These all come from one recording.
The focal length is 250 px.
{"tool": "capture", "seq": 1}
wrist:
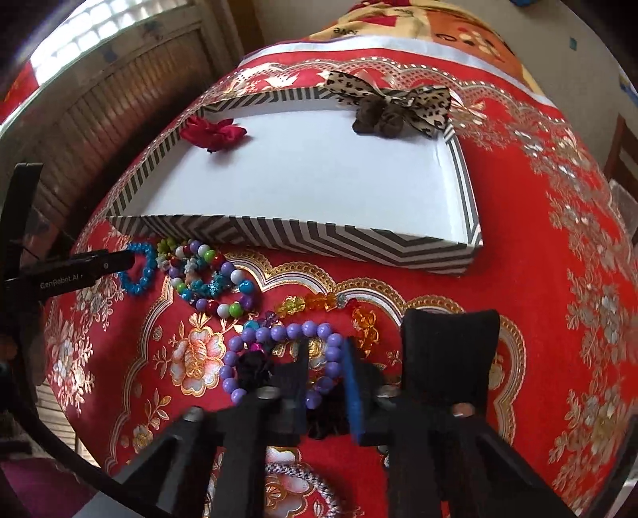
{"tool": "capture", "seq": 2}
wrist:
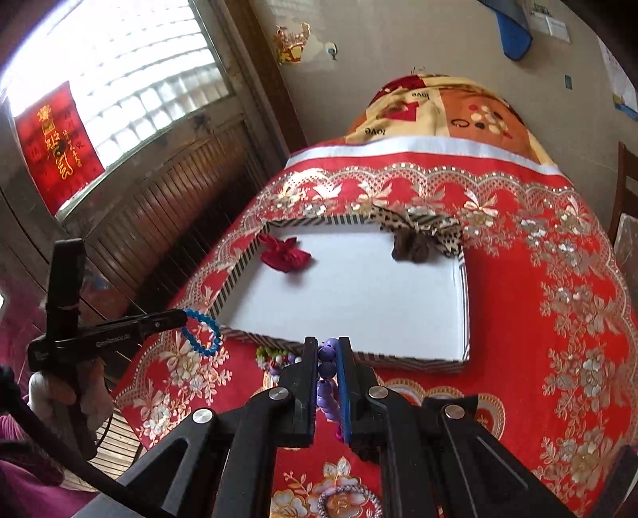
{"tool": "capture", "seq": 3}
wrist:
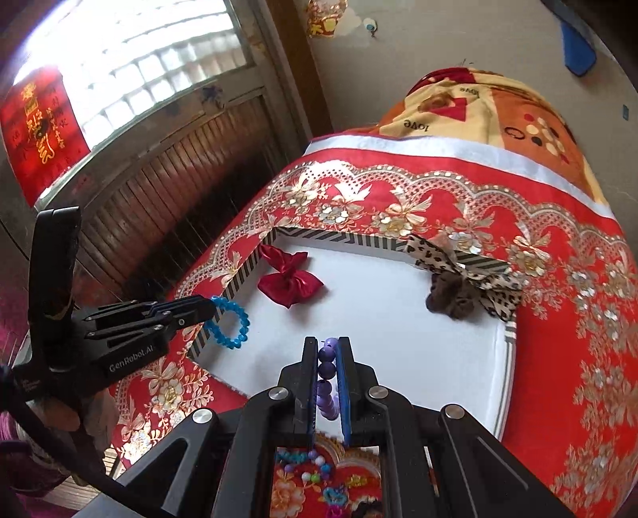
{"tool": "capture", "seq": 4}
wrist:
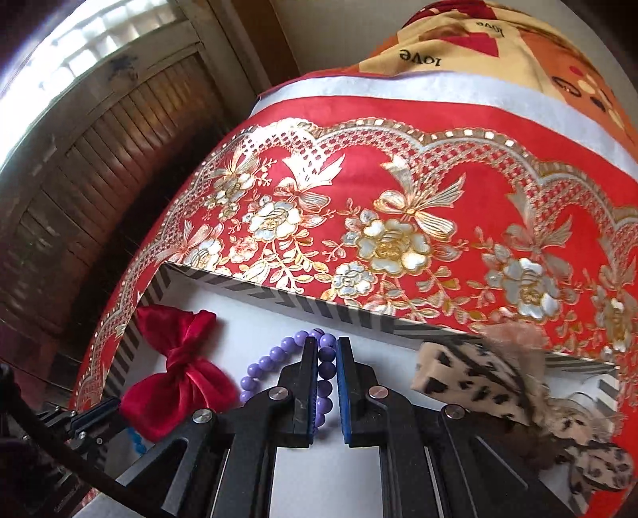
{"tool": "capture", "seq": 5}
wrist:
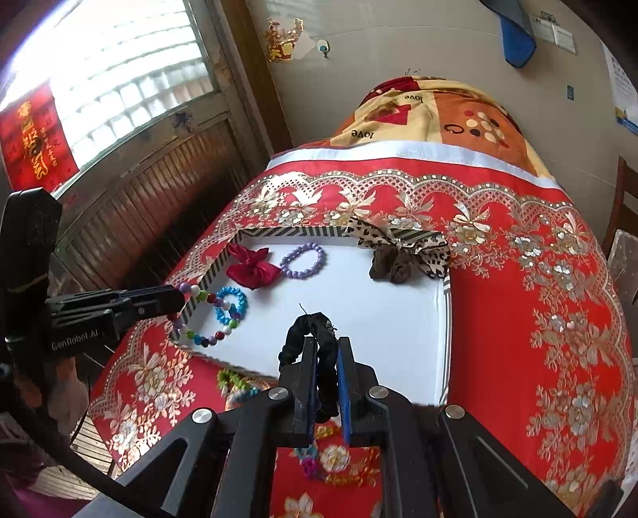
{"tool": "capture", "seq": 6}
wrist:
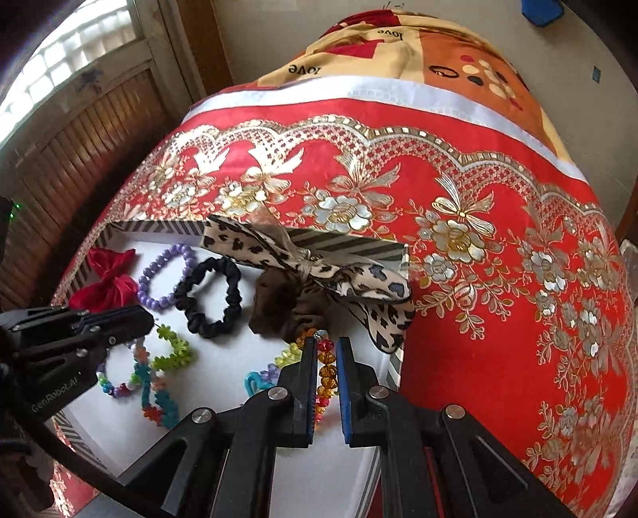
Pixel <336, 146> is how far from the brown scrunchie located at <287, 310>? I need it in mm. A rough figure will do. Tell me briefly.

About 194 millimetres apart.

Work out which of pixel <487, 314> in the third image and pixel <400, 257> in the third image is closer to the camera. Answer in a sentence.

Pixel <487, 314> in the third image is the nearer one.

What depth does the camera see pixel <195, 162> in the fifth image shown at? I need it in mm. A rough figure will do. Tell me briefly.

Depth: 558 millimetres.

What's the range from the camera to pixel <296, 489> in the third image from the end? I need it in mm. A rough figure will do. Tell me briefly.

102 millimetres or so.

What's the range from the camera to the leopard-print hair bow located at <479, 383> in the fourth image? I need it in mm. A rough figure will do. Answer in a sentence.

It's about 66 millimetres away.

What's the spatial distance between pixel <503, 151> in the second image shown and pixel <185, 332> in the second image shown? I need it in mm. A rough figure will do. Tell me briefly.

651 millimetres or so.

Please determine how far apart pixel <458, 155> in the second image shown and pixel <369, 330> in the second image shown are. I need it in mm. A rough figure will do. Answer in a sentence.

The distance is about 414 millimetres.

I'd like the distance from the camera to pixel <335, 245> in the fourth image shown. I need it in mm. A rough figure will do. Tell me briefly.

Somewhere near 181 millimetres.

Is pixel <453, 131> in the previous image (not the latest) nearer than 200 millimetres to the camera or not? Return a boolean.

False

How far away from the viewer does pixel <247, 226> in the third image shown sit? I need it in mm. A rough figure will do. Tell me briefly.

About 447 millimetres from the camera.

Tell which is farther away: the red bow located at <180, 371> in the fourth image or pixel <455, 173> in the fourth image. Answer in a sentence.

Pixel <455, 173> in the fourth image is further.

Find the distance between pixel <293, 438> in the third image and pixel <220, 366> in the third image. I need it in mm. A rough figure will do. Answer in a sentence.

I'd say 244 millimetres.

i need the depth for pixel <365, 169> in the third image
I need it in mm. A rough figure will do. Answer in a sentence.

It's roughly 420 millimetres from the lens.

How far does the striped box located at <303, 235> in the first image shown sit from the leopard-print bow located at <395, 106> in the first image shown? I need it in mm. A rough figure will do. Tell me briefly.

Around 184 millimetres.

